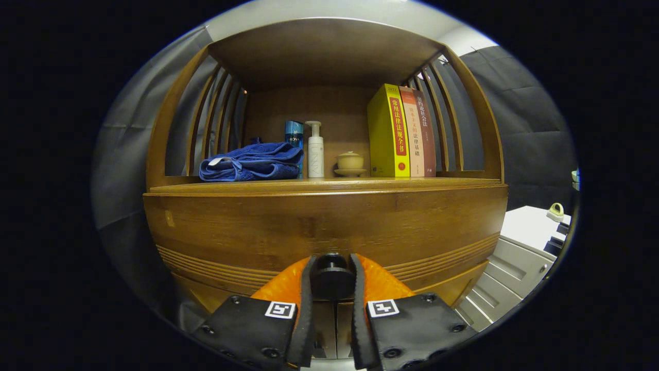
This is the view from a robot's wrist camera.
The distance between the camera and the folded towel at (252, 162) comes out to 24 centimetres.
The estimated distance from the folded towel at (252, 162) to the countertop at (325, 184) is 16 centimetres.
The depth offset of the saucer at (351, 172) relative to the countertop at (325, 184) is 31 centimetres.
The camera sees the drawer knob at (332, 279) at a depth of 11 centimetres.
The spot at (418, 133) sits 36 centimetres from the camera.
The photo places the spot at (418, 301) at a depth of 6 centimetres.
From the drawer knob at (332, 279) to the spot at (418, 301) it is 7 centimetres.
The spot at (385, 119) is at a depth of 38 centimetres.
